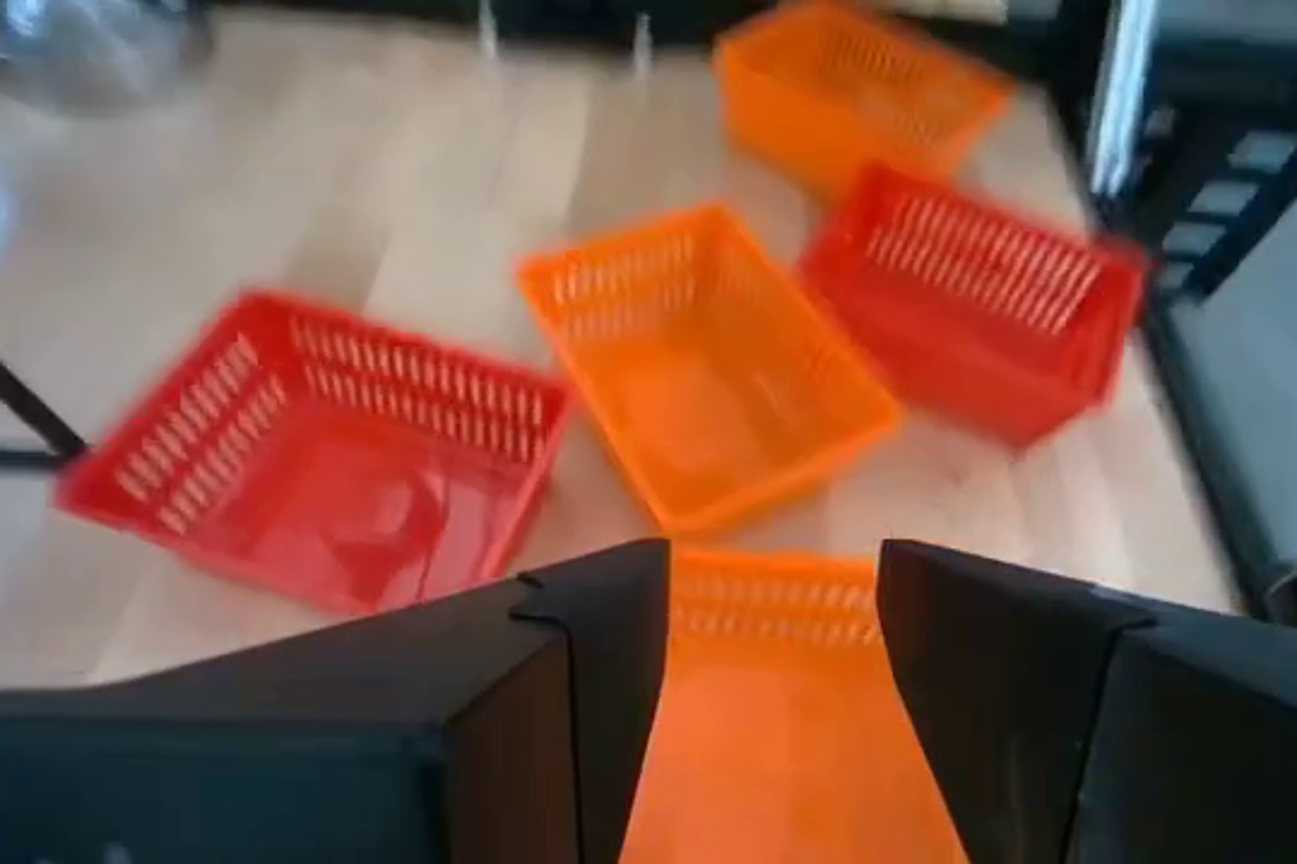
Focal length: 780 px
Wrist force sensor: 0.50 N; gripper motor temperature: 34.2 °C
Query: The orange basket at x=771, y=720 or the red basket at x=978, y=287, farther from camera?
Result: the red basket
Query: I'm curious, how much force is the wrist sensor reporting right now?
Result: The wrist force sensor is reading 0.50 N.
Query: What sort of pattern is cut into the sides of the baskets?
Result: Rows of narrow slots
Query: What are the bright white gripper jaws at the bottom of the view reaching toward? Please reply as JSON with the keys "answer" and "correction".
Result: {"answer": "an orange basket", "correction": "the gripper jaws are dark, nearly black, not bright white"}
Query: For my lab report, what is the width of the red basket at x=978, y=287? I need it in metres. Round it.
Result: 0.16 m
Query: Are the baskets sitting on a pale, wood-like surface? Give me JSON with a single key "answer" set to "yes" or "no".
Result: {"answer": "yes"}
